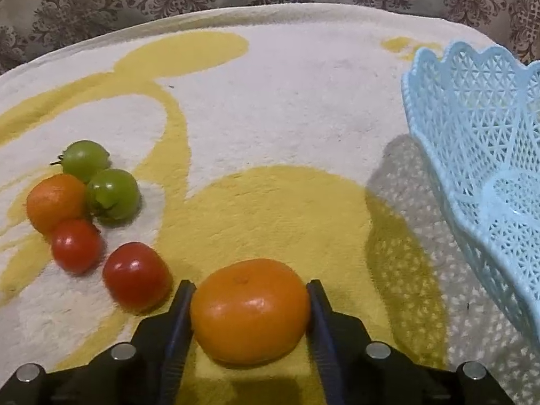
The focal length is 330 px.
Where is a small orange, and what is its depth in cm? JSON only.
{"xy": [57, 201], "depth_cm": 15.1}
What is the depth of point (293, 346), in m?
0.11
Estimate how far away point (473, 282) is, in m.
0.11
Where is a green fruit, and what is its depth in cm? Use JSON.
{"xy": [113, 196], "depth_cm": 15.7}
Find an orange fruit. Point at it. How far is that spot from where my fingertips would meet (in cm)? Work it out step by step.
Where the fingertips would meet: at (250, 298), depth ≈ 12.9 cm
Orange fruit: at (249, 311), depth ≈ 9.8 cm
Ahead = object depth - fingertip depth = 9.8 - 12.9 = -3.1 cm
Right of the fingertips ≈ 0.0 cm
Down from the fingertips ≈ -0.5 cm
Straight-line distance = √(ahead² + right² + down²) = √((-3.1)² + 0.0² + (-0.5)²) = 3.1 cm
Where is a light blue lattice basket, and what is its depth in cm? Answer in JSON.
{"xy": [492, 124], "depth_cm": 15.3}
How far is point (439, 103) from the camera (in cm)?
13.7
